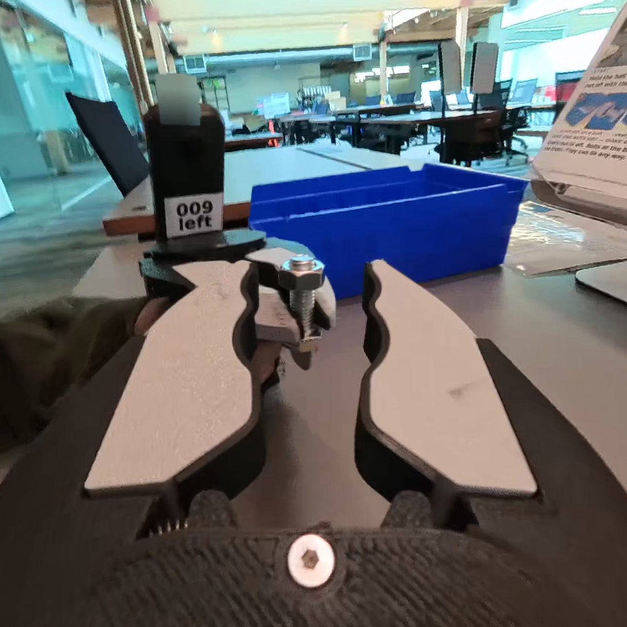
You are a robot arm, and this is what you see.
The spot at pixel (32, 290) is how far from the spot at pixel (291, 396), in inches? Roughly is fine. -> About 112 in
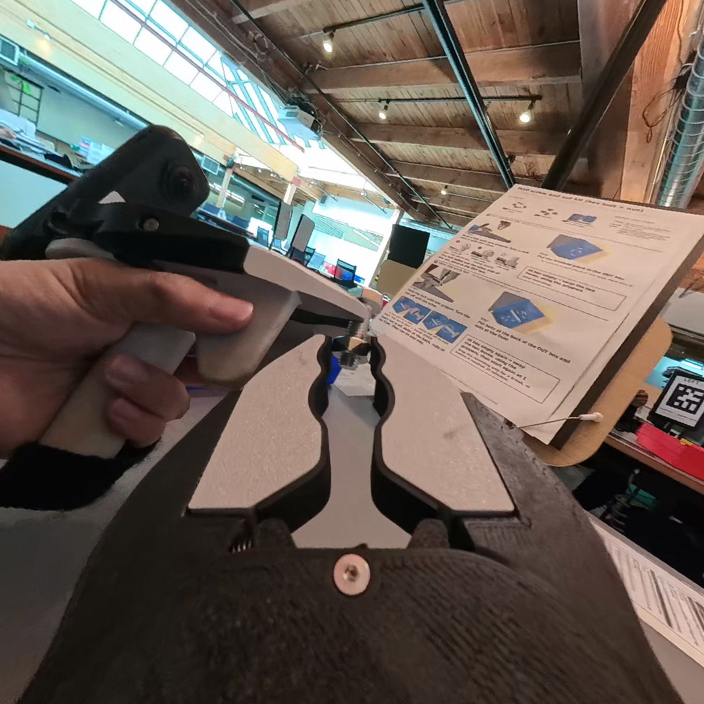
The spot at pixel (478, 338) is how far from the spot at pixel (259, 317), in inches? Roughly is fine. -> About 15 in
